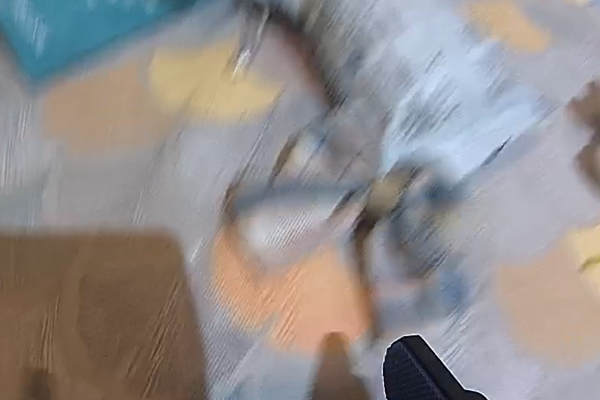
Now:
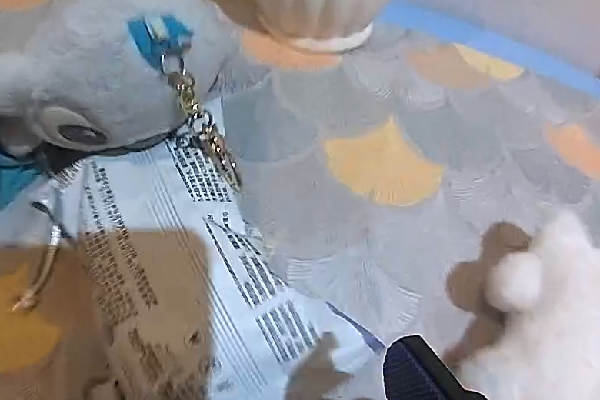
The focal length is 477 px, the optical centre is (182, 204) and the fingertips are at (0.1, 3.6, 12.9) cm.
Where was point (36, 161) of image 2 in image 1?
out of view
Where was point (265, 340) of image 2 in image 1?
[477, 82]
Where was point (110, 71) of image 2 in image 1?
out of view
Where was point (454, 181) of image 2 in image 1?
[560, 44]
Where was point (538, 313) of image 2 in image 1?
out of view
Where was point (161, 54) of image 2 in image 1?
out of view
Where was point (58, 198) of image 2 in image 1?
out of view
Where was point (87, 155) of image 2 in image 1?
out of view
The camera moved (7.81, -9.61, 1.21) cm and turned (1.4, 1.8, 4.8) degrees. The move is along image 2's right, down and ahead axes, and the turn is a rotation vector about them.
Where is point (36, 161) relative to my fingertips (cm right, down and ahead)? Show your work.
Same point in image 1: out of view, so can't triangulate
Depth by eye ≈ 20.5 cm
Right of the camera ≈ -6.5 cm
Down from the camera ≈ -1.9 cm
Offset = (right, down, depth) − fingertips = (-6.5, -1.9, 20.5) − (0.1, 3.6, 12.9) = (-6.6, -5.5, 7.6) cm
Would the fingertips close on that exact spot? no
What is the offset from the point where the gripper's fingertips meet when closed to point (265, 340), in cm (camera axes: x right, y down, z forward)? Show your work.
Same point in image 1: (477, 82)
Lens distortion: too large to triangulate
Depth by eye ≈ 14.1 cm
Right of the camera ≈ 2.6 cm
Down from the camera ≈ 4.2 cm
Offset = (right, down, depth) − fingertips = (2.6, 4.2, 14.1) − (0.1, 3.6, 12.9) = (2.5, 0.6, 1.2) cm
Would the fingertips close on that exact spot? maybe
